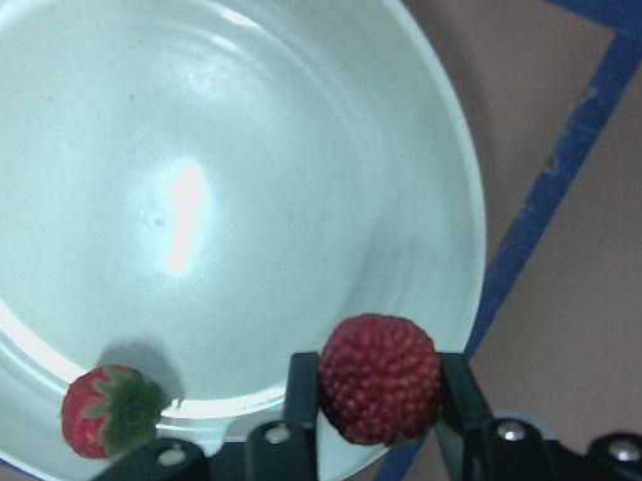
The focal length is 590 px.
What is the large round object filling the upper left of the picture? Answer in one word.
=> Plate
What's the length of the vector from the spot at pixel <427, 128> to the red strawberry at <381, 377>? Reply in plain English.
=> It comes to 0.065 m.
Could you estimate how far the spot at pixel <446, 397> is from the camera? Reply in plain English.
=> Somewhere near 0.125 m.
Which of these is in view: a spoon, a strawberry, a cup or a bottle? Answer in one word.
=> Strawberry
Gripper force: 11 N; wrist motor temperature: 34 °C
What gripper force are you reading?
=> My gripper force reading is 11 N.
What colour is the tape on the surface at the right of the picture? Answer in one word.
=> Blue
